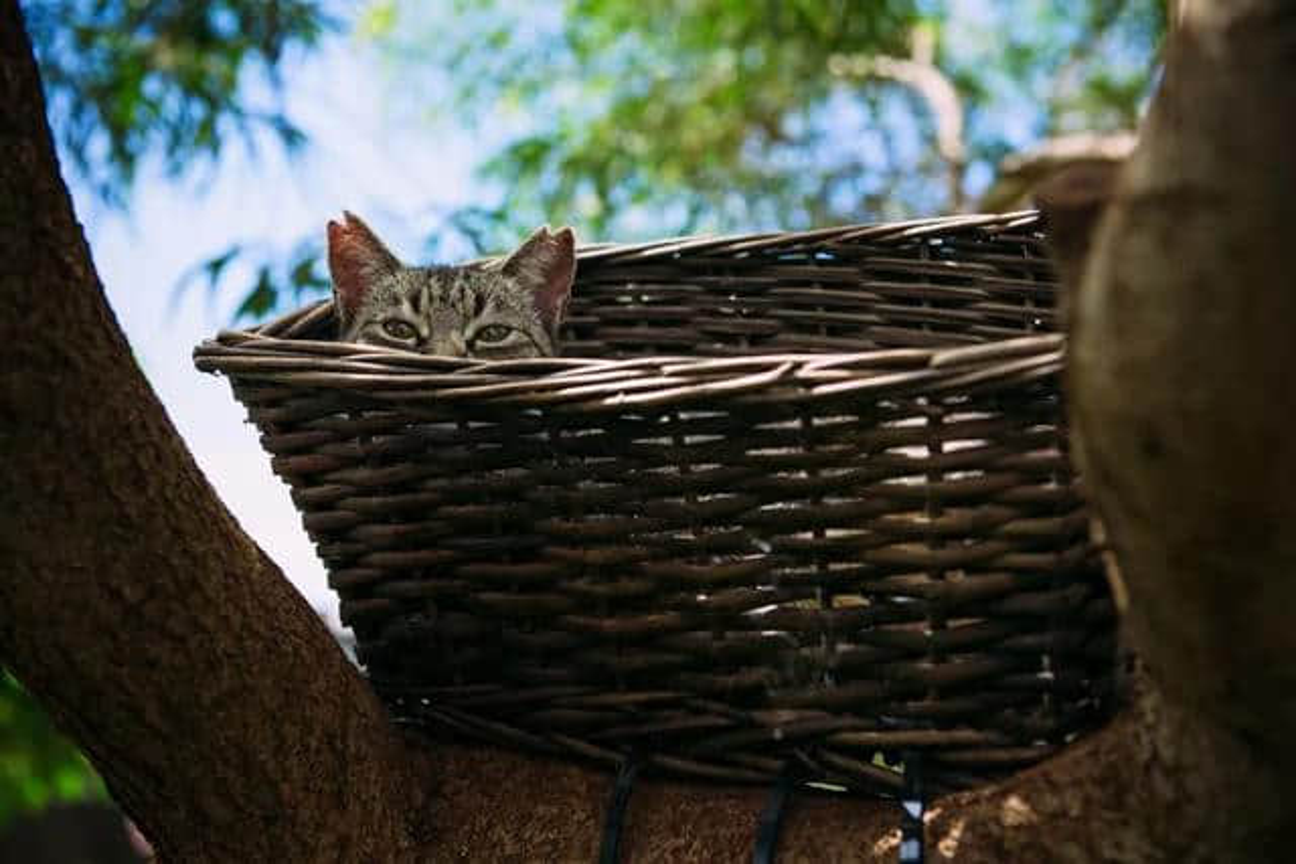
### Give me the range from the camera to the cat at x=452, y=296. I need it in centimeters. Just the number.
113.8

